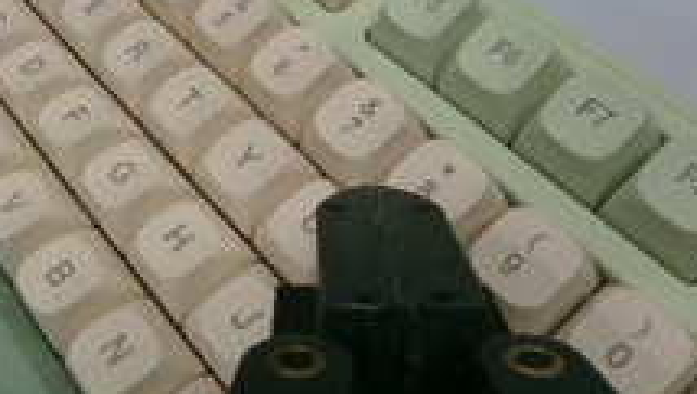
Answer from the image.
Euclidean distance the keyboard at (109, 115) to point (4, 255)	33 millimetres
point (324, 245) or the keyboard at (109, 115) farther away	The keyboard at (109, 115)
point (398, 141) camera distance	123 millimetres
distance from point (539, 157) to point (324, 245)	53 millimetres
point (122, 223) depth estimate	124 millimetres
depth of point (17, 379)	111 millimetres
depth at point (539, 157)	123 millimetres
